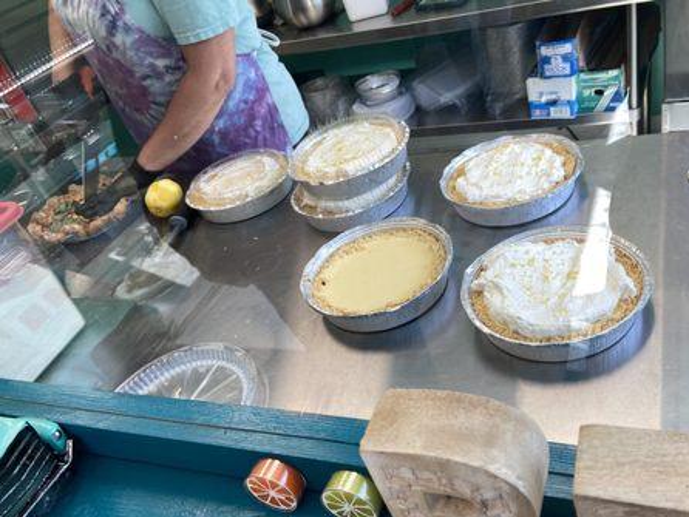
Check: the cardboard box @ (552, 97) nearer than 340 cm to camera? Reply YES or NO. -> YES
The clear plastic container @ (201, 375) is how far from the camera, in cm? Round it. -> Somewhere near 122 cm.
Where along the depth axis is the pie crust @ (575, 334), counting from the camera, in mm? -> 1067 mm, roughly.
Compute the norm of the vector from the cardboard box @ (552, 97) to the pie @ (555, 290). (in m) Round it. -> They're about 1.21 m apart.
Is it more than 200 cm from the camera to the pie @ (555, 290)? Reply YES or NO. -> NO
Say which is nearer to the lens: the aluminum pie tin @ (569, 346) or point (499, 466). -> Pretty sure it's point (499, 466).
